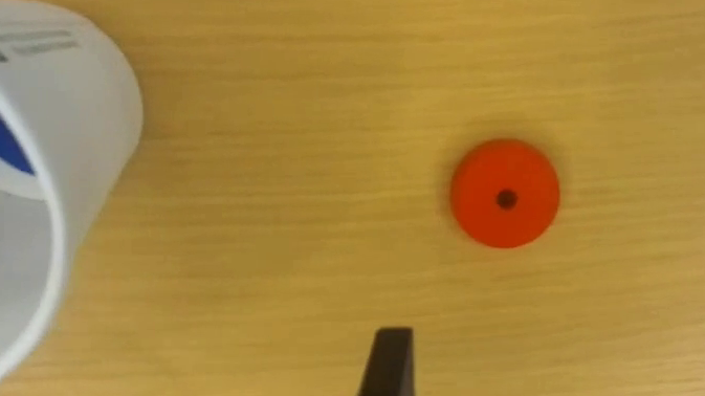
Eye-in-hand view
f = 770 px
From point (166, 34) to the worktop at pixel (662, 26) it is 16 cm.
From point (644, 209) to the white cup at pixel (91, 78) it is 18 cm.
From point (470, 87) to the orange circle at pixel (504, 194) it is 4 cm.
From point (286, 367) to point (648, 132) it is 15 cm.
